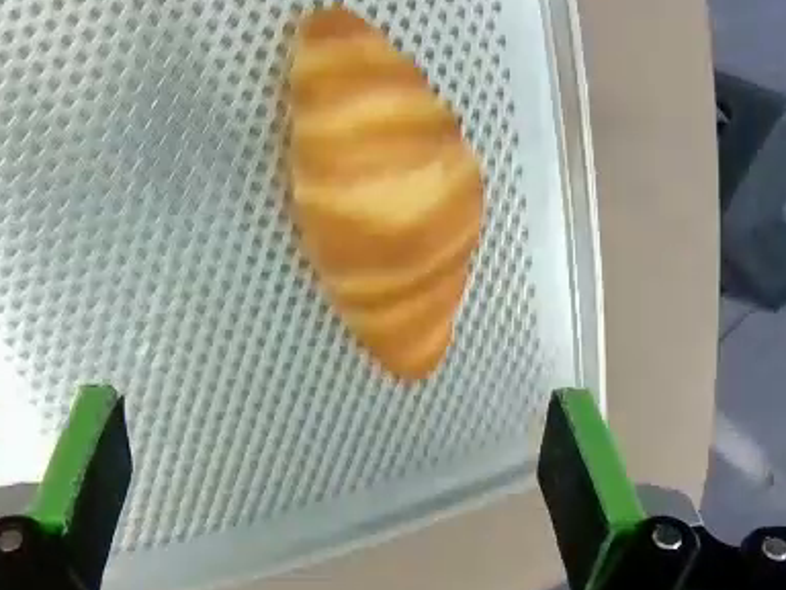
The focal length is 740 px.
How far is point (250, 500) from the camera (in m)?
0.32
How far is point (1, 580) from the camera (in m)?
0.08
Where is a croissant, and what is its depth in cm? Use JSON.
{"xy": [383, 162], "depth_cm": 24.4}
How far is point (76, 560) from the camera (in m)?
0.10
